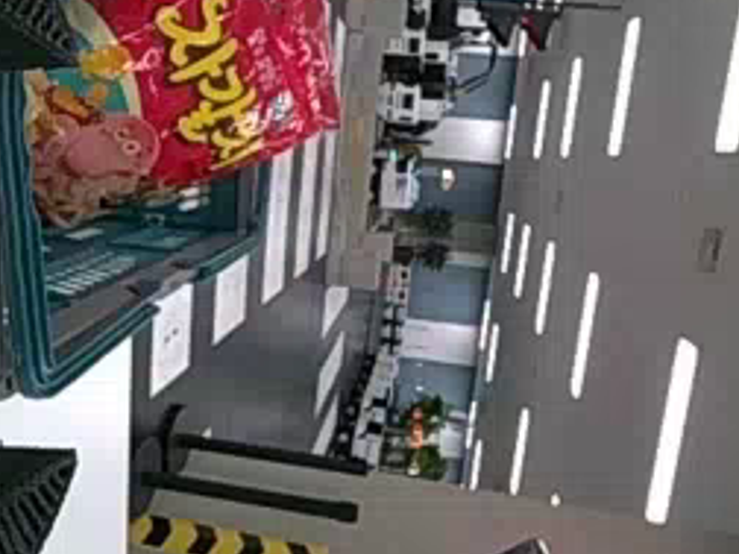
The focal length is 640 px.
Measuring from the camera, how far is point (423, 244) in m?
13.43

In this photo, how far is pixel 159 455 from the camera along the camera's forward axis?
102.38 inches

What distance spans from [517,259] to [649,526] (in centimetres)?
899.3

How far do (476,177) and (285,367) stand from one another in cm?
878.1

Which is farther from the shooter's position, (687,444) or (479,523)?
(687,444)

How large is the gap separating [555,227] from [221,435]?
20.010 ft

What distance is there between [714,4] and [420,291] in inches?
378.85

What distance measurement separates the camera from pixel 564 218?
820.3cm

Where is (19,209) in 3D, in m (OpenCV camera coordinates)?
(-0.109, -0.021, 0.189)

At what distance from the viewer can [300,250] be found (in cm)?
522.2

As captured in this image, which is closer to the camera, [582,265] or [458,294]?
[582,265]

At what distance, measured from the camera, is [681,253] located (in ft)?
14.36

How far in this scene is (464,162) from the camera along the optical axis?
13.11m

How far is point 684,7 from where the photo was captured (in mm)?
4827

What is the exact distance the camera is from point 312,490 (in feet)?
9.92

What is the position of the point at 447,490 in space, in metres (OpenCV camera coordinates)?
(0.361, 1.016, 3.086)

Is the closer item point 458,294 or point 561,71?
point 561,71
